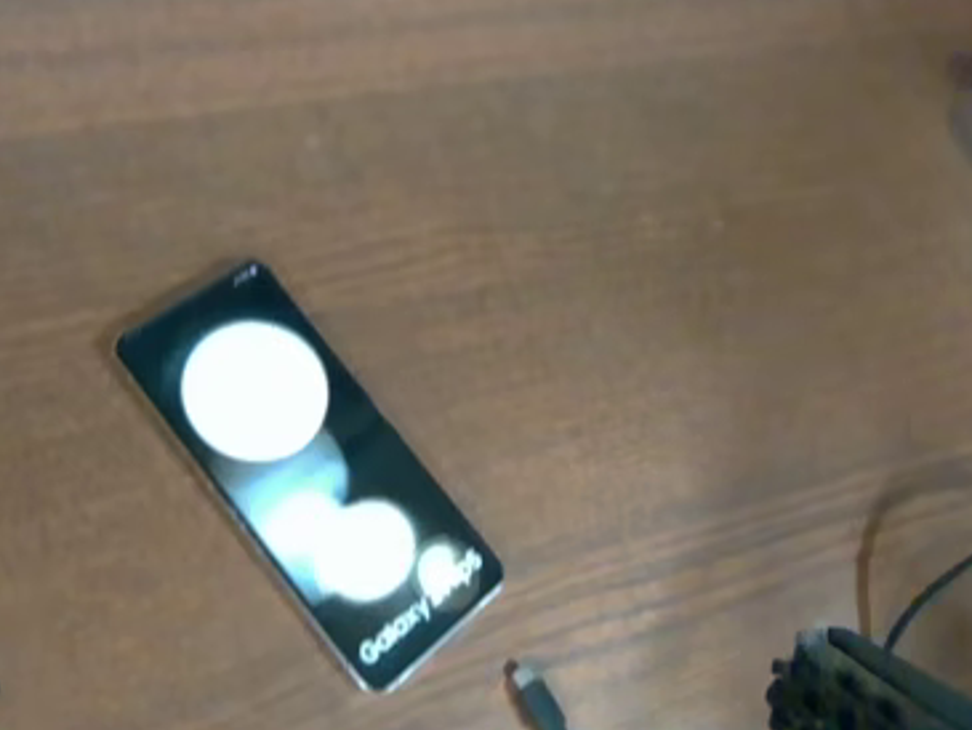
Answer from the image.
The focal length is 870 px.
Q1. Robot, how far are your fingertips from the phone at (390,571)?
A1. 23.4 cm

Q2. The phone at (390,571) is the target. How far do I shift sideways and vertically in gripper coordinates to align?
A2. 0.4 cm left, then 14.1 cm down

